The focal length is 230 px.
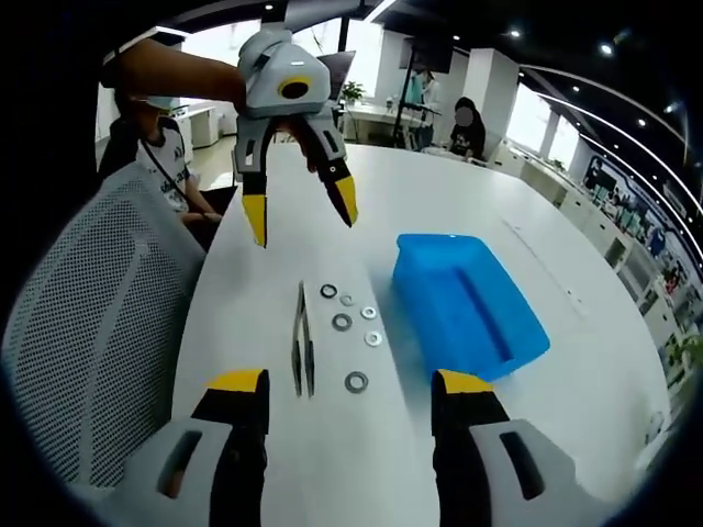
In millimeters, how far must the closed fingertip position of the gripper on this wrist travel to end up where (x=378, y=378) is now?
65

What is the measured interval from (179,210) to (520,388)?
965 millimetres

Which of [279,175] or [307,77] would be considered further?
[279,175]

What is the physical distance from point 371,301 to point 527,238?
1.376 ft

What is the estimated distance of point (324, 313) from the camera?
22.2 centimetres

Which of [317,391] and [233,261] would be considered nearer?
[317,391]

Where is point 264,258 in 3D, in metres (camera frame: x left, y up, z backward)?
(0.108, 0.012, -0.266)

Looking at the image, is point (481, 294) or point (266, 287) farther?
point (481, 294)

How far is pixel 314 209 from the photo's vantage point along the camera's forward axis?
1.185ft

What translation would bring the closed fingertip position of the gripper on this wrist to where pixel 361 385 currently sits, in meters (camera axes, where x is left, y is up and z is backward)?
(-0.003, -0.035, -0.048)

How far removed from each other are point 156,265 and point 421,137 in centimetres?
247.8

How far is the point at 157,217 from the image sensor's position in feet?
0.61

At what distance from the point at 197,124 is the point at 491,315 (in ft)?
14.47

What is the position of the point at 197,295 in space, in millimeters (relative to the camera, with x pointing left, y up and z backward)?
(170, -30, -210)

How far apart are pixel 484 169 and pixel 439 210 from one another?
61.7 centimetres

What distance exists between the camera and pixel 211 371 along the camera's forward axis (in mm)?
157

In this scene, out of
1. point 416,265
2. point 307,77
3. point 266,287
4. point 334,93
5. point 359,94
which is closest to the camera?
point 307,77

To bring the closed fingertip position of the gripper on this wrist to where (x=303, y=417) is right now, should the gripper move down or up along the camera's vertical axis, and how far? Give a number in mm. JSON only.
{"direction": "down", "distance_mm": 52}

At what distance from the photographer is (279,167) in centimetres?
48.8

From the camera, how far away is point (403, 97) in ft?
4.89

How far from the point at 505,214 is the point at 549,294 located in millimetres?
266

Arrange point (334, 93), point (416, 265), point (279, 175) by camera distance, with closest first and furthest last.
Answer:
point (416, 265)
point (279, 175)
point (334, 93)

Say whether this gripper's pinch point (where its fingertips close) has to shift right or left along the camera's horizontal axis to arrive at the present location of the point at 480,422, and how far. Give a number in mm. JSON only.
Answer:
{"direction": "right", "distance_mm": 40}

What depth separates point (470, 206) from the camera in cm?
46.2

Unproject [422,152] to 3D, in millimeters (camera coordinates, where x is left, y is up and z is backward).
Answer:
(-676, 1151, -2027)

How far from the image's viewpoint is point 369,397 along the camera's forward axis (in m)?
0.17

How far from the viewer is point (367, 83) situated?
3.00 m
